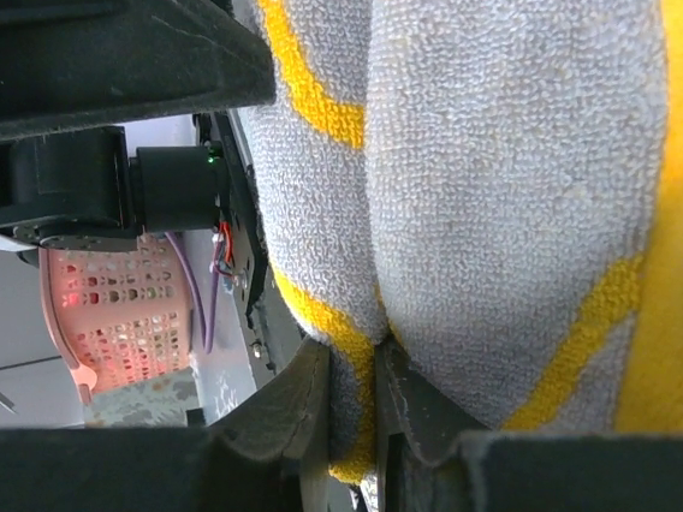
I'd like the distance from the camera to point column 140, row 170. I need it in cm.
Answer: ~36.5 cm
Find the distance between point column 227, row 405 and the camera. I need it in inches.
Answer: ~21.3 in
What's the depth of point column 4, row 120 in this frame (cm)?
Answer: ~12.4 cm
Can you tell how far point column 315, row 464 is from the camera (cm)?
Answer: ~7.9 cm
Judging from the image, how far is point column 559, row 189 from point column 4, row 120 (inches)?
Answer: ~4.8 in
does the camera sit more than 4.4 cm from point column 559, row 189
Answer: Yes
